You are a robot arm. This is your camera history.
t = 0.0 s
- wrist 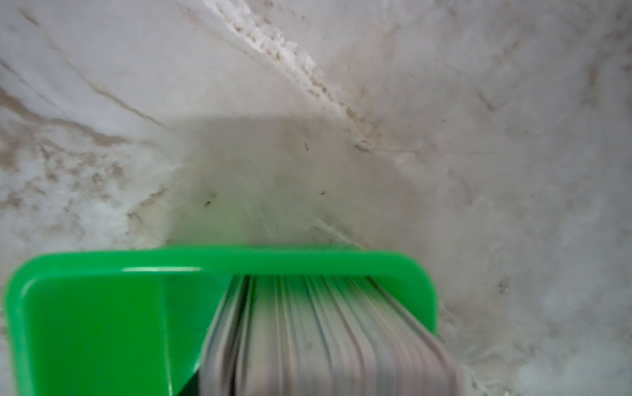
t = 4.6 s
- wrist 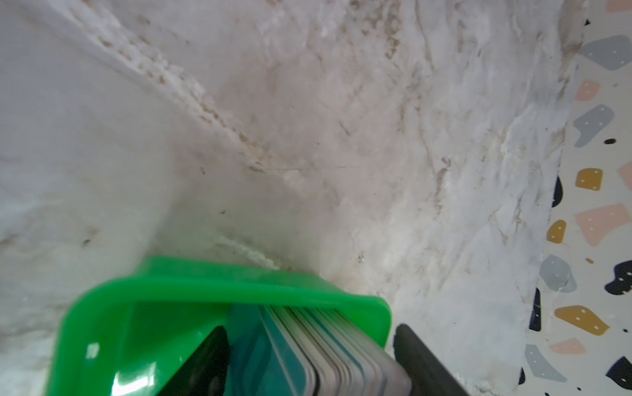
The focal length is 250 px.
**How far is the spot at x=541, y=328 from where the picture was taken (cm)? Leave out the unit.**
32

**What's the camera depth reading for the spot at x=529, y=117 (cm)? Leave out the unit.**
20

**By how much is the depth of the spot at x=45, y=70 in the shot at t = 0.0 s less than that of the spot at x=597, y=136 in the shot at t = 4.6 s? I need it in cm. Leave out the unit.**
17

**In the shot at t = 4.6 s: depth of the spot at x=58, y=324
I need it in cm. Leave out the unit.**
8

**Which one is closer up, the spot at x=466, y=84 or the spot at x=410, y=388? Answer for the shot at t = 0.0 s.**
spot at x=410, y=388

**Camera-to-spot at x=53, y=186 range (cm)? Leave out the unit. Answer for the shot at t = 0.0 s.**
9

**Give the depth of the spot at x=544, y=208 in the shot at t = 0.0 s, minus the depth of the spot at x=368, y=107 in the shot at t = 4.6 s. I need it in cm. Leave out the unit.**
-3

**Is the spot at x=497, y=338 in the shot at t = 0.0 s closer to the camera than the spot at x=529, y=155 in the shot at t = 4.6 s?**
yes

